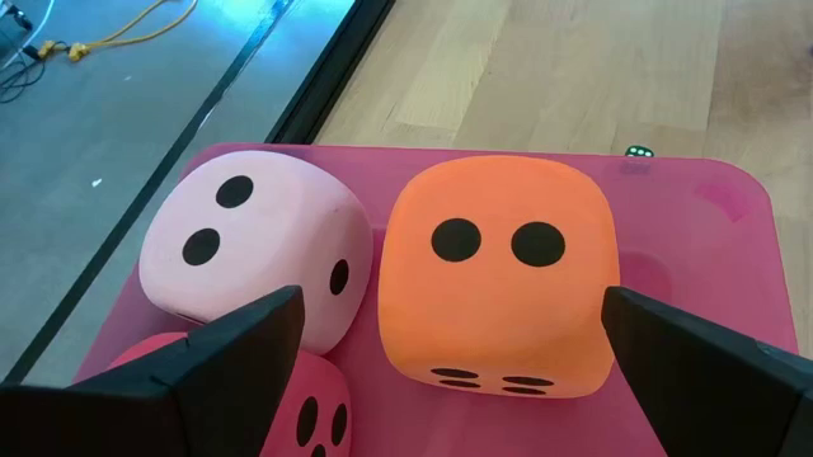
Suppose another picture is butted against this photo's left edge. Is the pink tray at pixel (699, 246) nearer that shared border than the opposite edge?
No.
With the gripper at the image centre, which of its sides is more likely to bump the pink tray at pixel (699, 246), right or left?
Right.
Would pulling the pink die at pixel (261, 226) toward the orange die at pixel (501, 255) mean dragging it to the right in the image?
Yes.
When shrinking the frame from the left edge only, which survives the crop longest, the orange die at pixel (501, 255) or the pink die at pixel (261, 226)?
The orange die.
